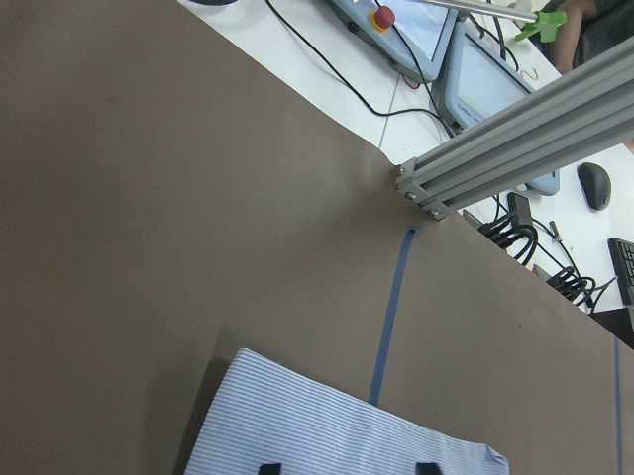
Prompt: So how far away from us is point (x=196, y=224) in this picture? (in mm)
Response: 328 millimetres

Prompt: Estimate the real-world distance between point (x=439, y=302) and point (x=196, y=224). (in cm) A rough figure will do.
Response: 25 centimetres

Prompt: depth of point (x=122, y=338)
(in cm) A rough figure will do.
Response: 28 centimetres

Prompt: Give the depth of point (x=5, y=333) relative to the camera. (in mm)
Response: 245 millimetres

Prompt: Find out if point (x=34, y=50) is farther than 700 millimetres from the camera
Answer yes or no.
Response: no

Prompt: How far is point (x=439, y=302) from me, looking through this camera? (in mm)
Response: 452 millimetres

